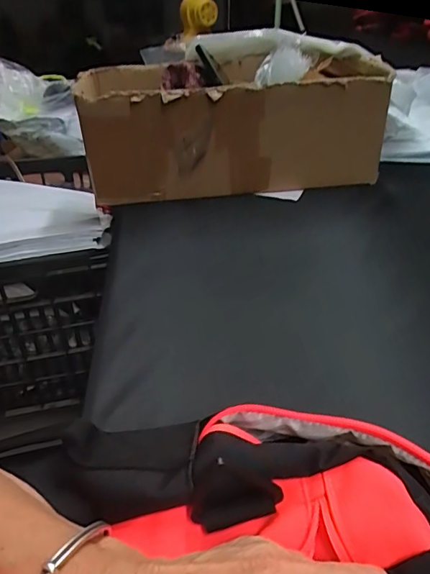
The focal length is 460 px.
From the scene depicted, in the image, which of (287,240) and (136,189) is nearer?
(287,240)

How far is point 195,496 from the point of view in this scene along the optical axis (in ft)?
0.804

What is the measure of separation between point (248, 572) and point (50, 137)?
1.189 m

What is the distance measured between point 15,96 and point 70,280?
0.783m

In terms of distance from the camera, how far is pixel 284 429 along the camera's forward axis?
0.271 metres

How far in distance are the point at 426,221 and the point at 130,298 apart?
0.405 meters

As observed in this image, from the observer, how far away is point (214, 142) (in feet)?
1.949

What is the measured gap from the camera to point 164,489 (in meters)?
0.249

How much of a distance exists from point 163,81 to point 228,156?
0.169m

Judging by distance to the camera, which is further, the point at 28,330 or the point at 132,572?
the point at 28,330

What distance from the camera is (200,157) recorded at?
611mm

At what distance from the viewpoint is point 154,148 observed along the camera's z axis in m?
0.604

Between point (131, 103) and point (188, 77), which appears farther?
point (188, 77)

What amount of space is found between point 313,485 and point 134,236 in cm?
40.5

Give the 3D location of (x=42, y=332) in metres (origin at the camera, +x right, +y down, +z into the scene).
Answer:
(-0.260, 0.069, 0.690)

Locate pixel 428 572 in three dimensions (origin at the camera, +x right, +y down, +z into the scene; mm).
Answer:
(93, 125, 201)

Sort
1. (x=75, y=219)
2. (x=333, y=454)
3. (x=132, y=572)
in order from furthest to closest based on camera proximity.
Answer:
1. (x=75, y=219)
2. (x=333, y=454)
3. (x=132, y=572)

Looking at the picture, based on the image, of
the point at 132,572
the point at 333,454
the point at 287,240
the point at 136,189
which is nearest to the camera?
the point at 132,572

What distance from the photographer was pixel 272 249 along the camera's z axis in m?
0.538

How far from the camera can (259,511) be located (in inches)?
9.56

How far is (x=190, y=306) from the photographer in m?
0.483

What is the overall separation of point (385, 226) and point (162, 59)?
412mm

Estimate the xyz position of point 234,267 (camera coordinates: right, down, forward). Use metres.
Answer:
(0.022, -0.022, 0.518)
